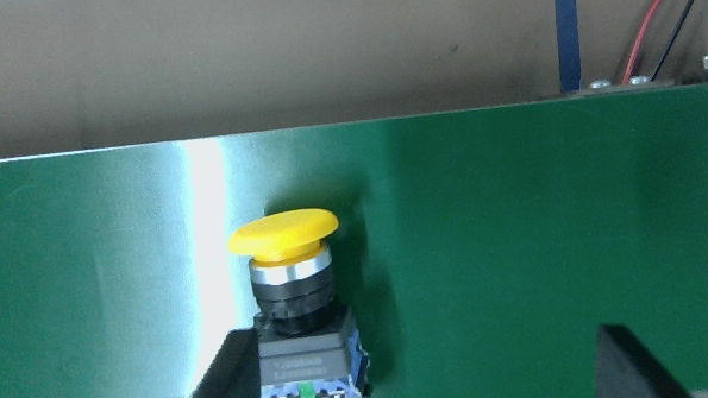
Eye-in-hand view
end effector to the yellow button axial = 3.6 centimeters
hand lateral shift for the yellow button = Left: 4.5 centimeters
